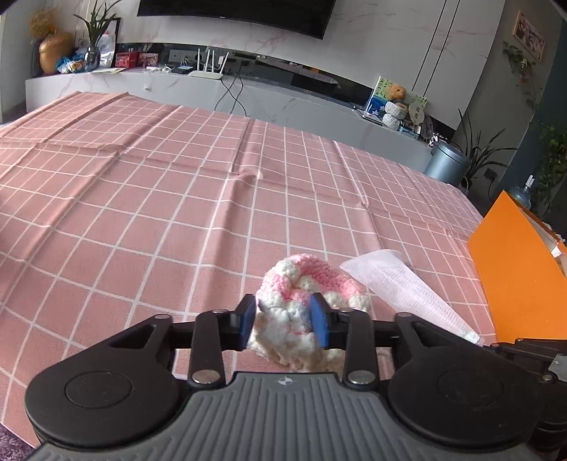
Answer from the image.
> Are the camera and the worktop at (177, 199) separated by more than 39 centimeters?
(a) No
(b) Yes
a
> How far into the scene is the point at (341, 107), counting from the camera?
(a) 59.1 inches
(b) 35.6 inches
a
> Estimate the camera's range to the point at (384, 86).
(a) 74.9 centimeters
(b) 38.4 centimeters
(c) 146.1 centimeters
c
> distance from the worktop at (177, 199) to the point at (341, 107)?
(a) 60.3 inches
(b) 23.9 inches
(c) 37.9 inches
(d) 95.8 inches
a
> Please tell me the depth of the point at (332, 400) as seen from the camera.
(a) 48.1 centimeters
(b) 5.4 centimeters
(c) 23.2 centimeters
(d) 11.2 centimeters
b
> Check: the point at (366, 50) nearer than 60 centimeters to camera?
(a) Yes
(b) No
b
